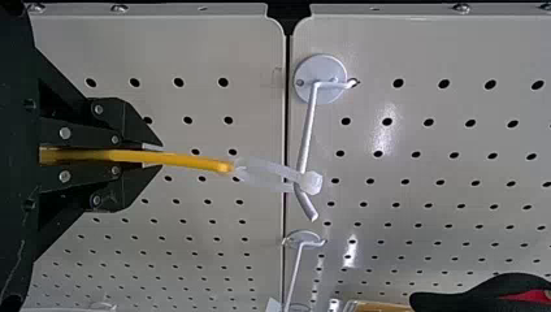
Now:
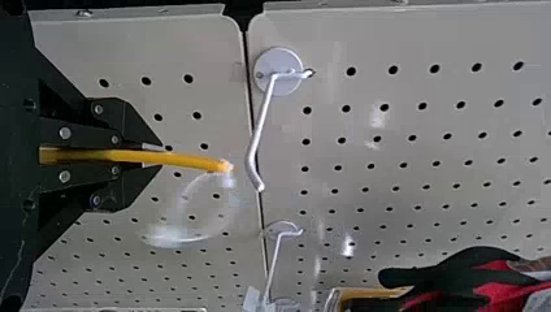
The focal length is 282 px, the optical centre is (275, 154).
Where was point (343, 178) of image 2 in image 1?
[374, 192]
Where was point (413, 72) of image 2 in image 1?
[467, 87]
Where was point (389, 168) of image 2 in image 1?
[424, 184]
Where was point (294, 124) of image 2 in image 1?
[330, 134]
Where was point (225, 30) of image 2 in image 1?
[268, 33]
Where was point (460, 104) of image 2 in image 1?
[512, 123]
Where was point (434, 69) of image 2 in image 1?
[490, 85]
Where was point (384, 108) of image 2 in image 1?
[428, 123]
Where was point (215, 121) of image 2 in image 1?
[246, 127]
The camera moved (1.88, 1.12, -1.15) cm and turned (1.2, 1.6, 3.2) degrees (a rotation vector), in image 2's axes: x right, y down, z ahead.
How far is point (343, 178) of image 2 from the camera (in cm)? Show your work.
In image 1: (374, 192)
Lens distortion: small
Without the rotation = (374, 192) rotated by (-1.2, -1.6, -3.2) degrees = (368, 192)
Parallax in x = 368 - 343 = 25 px
Pixels from centre = 368 - 275 = 93 px
Depth = (focal length · move right - pixels from centre · move ahead) / parallax = (282 · 1.88 - 93 · (-1.15)) / 25 = (530.16 - (-106.95)) / 25 = 637.11 / 25 = 25.5 cm
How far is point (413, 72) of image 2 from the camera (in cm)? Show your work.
In image 1: (467, 87)
Lens distortion: small
Without the rotation = (467, 87) rotated by (-1.2, -1.6, -3.2) degrees = (451, 84)
Parallax in x = 451 - 413 = 38 px
Pixels from centre = 451 - 275 = 176 px
Depth = (focal length · move right - pixels from centre · move ahead) / parallax = (282 · 1.88 - 176 · (-1.15)) / 38 = (530.16 - (-202.4)) / 38 = 732.56 / 38 = 19.3 cm
